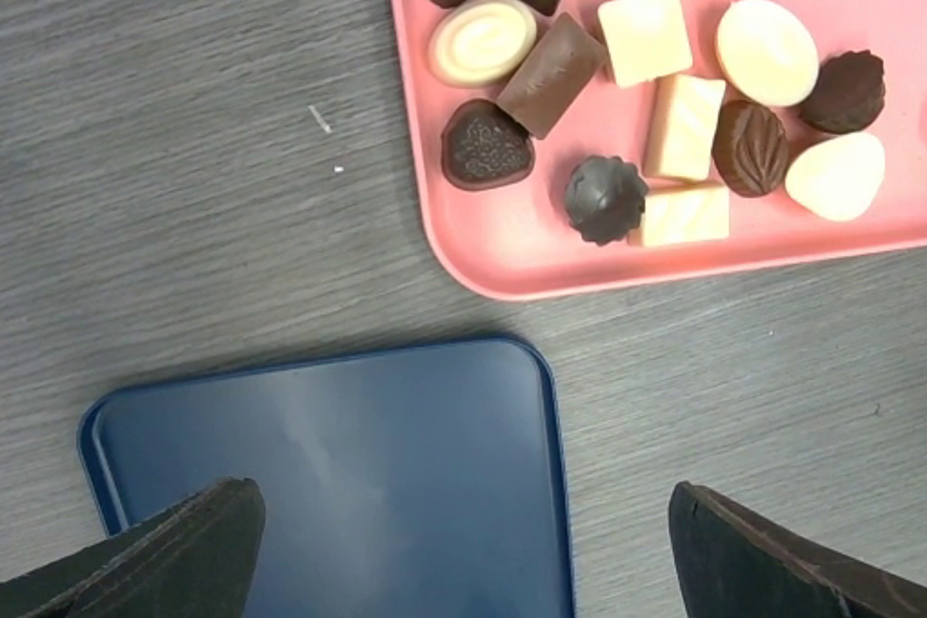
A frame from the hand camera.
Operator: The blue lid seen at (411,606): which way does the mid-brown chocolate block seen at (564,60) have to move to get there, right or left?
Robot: Left
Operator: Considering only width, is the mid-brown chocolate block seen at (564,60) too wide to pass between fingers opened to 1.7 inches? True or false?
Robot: False
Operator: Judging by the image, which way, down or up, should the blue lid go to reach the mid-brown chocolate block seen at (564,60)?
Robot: Up
